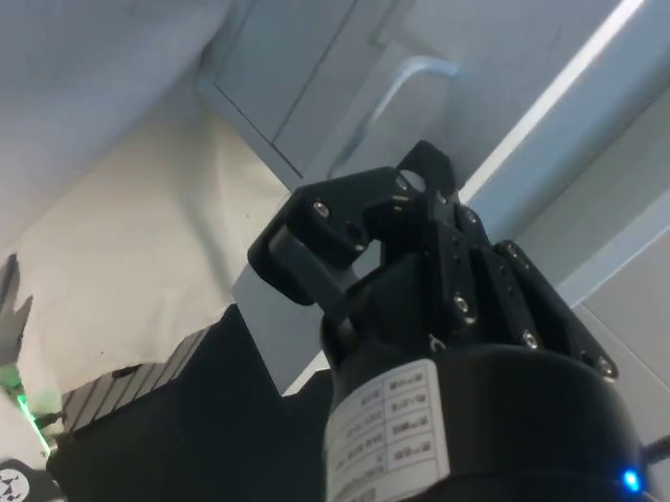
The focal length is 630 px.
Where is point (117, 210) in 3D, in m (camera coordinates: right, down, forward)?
(-0.211, -0.050, 0.615)

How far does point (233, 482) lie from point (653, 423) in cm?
84.4

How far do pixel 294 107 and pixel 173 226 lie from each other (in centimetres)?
27.8

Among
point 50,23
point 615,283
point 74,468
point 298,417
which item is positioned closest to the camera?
point 50,23

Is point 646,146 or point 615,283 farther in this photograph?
point 615,283

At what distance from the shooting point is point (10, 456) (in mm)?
633

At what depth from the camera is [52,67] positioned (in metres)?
0.431

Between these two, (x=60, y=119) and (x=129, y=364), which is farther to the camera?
(x=129, y=364)

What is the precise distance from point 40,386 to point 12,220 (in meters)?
0.260

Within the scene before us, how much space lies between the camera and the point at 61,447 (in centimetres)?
81.2

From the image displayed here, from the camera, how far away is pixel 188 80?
0.535 metres

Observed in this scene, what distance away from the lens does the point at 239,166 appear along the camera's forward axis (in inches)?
27.54

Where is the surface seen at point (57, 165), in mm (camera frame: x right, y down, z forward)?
(-215, -74, 492)

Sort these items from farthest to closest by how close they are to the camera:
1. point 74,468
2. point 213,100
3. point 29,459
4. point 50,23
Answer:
point 74,468 → point 29,459 → point 213,100 → point 50,23

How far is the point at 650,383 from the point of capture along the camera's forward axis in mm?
1280

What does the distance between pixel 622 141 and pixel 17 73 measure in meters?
0.377

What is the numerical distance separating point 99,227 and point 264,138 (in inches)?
8.19

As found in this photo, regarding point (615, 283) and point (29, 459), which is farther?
point (615, 283)

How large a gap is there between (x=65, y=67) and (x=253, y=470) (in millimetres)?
840

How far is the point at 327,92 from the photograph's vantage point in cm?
47.0

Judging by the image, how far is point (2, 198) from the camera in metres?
0.485

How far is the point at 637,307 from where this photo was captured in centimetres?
125.3

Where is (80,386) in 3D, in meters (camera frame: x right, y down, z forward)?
(-0.355, 0.172, 0.887)
